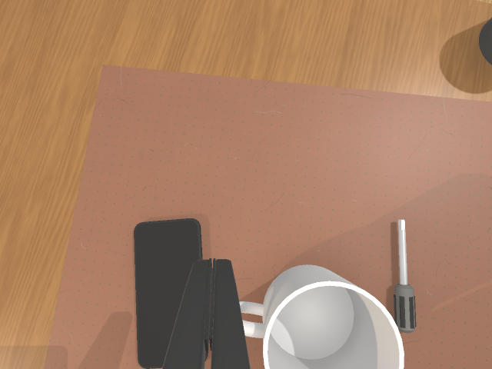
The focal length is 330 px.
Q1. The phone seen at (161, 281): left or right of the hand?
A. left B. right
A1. A

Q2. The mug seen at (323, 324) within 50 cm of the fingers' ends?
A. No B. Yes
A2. B

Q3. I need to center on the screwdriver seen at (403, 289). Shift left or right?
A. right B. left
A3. A

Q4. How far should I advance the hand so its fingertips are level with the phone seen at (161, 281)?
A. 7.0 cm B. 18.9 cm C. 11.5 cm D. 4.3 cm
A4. C

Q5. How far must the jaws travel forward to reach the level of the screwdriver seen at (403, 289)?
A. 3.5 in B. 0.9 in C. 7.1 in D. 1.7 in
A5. A

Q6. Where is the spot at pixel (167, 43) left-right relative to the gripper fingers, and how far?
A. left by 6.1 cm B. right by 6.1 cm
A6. A

